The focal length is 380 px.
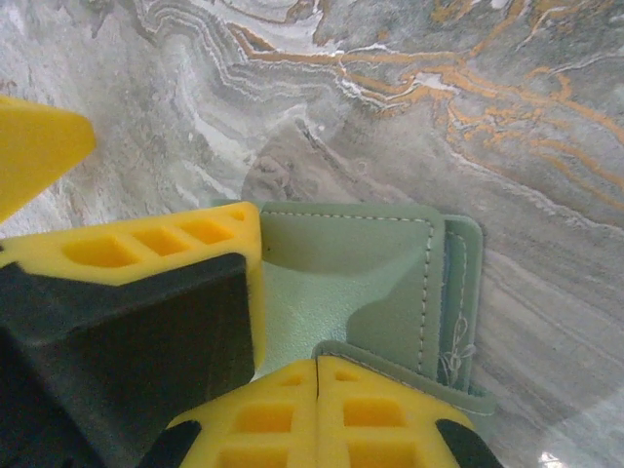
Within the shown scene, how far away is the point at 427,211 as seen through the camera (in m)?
0.092

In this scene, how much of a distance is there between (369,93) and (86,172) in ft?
0.446

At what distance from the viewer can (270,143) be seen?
0.119 metres

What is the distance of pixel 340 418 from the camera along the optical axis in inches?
2.55

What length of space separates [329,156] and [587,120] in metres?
0.061

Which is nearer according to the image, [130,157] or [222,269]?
[222,269]

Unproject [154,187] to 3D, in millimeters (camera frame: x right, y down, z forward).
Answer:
(-62, -18, 148)

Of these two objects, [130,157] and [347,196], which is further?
[130,157]

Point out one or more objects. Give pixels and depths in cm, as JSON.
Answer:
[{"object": "pale-green card holder", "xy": [370, 263], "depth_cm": 9.8}]

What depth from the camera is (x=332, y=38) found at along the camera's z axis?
0.106 meters

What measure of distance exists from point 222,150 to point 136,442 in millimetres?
92

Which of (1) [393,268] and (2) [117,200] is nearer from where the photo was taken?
(1) [393,268]

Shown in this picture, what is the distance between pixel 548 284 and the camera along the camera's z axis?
0.278ft

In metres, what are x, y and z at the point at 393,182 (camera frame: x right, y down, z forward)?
(0.021, -0.014, 0.101)

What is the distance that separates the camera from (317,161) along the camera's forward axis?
112 millimetres

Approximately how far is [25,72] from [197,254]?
0.191 meters

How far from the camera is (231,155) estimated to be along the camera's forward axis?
127 mm

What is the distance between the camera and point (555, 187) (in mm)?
83
